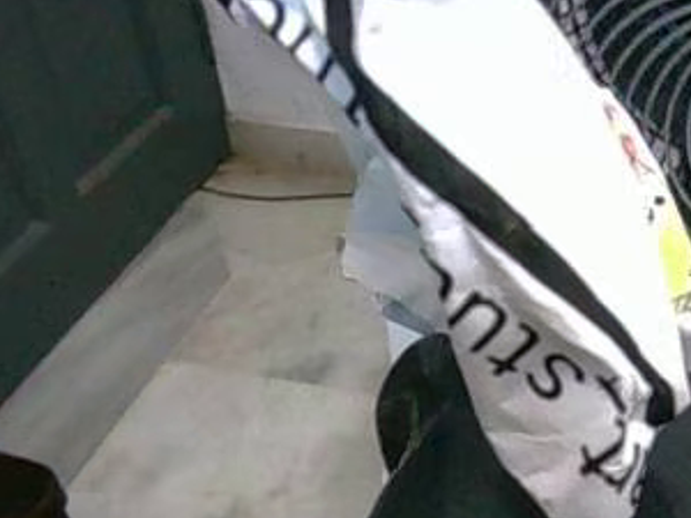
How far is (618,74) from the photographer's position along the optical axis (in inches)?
16.28

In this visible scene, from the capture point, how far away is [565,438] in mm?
59

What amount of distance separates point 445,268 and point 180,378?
45.91 inches

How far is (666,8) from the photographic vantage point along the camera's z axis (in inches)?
15.43

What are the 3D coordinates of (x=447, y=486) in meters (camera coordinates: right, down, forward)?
(0.007, 0.015, 0.061)

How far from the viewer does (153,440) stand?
44.19 inches

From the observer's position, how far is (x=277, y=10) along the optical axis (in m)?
0.06

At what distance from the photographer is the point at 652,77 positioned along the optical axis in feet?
1.34

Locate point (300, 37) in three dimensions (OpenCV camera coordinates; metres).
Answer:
(-0.003, -0.014, 0.063)

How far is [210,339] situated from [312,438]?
9.09 inches

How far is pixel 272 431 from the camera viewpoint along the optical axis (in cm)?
110.3

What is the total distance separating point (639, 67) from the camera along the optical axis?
40.6 cm

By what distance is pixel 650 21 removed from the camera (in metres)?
0.40

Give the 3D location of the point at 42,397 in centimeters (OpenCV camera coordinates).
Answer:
(-36.8, 17.3, 120.6)
